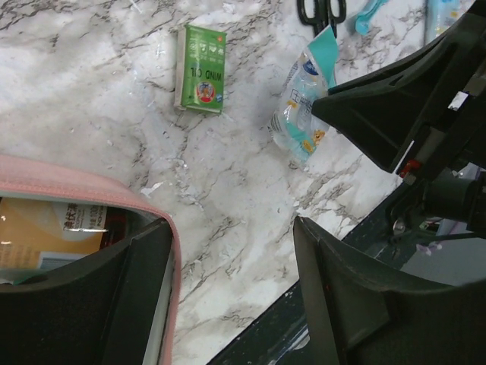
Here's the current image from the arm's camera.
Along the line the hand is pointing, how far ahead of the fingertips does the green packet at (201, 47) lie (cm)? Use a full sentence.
Only counting the approach direction, the green packet at (201, 47) is forward of the fingertip plane by 12.6 cm.

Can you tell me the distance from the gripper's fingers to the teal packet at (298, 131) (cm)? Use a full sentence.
The teal packet at (298, 131) sits 11.4 cm from the gripper's fingertips.

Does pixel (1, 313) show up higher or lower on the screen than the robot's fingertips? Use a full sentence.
In the image, pixel (1, 313) appears lower than the robot's fingertips.

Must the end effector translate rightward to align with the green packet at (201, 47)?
no

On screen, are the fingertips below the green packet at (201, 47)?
Yes.

